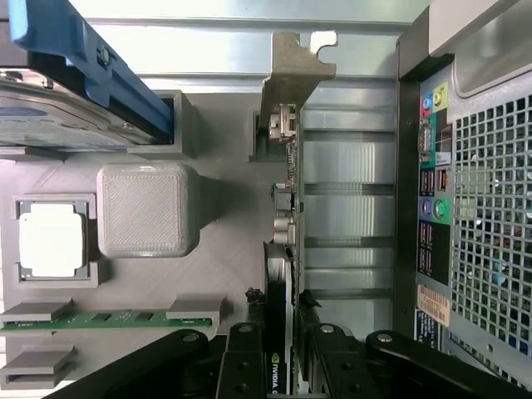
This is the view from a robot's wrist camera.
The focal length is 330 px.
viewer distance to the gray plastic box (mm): 97
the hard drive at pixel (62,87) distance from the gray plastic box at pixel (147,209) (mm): 45
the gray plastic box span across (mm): 30
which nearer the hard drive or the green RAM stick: hard drive
